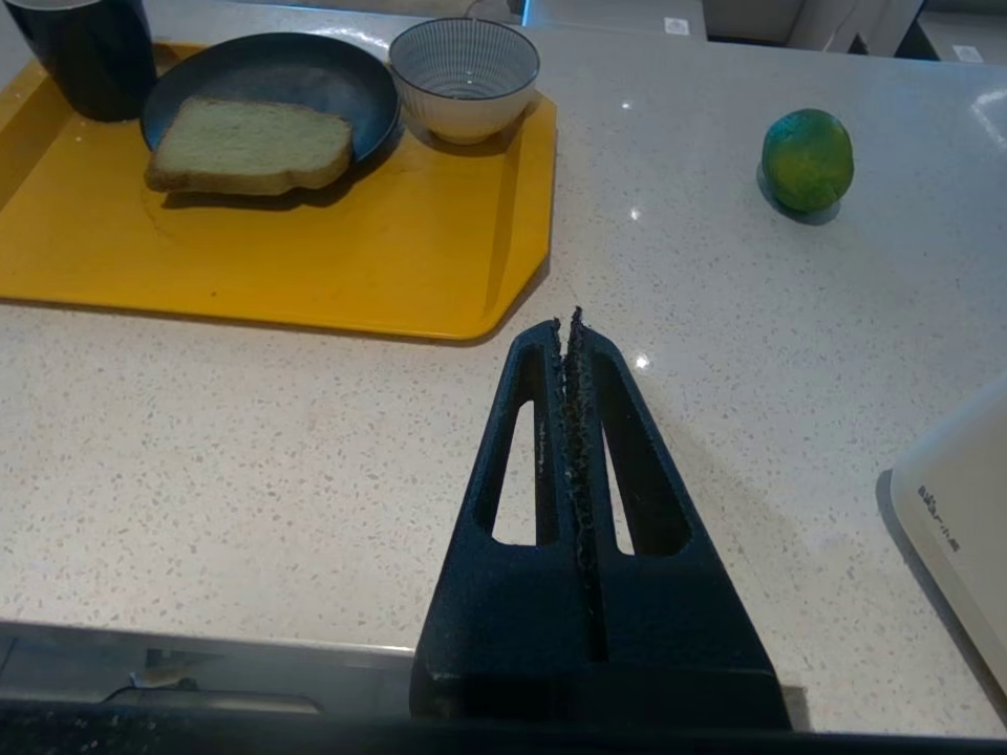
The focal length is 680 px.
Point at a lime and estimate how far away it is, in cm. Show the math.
Pixel: (808, 145)
Opposite edges: (807, 109), (807, 211)
Apparent span = 211 - 109 = 102 px
Actual span ≈ 7.5 cm
Distance from the camera = focal length * actual span / apparent span = 680 * 7.5 / 102 = 50.0 cm
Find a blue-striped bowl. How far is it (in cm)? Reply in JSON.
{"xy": [463, 61], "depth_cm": 55.6}
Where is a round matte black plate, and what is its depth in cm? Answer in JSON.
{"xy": [304, 69], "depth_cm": 57.2}
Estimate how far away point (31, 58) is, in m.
0.590
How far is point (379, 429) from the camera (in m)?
0.398
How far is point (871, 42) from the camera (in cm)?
150.8
